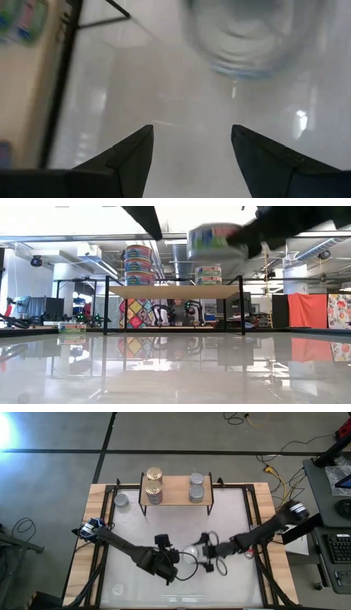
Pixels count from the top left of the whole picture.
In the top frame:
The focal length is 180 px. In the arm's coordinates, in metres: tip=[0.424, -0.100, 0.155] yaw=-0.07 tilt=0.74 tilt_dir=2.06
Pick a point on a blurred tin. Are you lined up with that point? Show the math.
Blurred tin: pixel (252, 38)
Spot straight below the gripper: (234, 141)
Gap right in the picture ≈ 0.040 m
Gap up in the picture ≈ 0.149 m
Picture right, in the arm's axes = (cos(yaw), sin(yaw)) = (cos(-0.07), sin(-0.07)) = (0.998, -0.070)
Picture up, in the arm's axes = (-sin(yaw), cos(yaw)) = (0.070, 0.998)
Move = gap right × picture right + gap up × picture up = 0.040 × (0.998, -0.070) + 0.149 × (0.070, 0.998) = (0.050, 0.146) m
Goal = tip + move = (0.424, -0.100) + (0.050, 0.146) = (0.474, 0.046) m
Distance to move = √(0.050² + 0.146²) = 0.154 m
Lined up (within 0.02 m)? 0.154 ≥ 0.02, so no
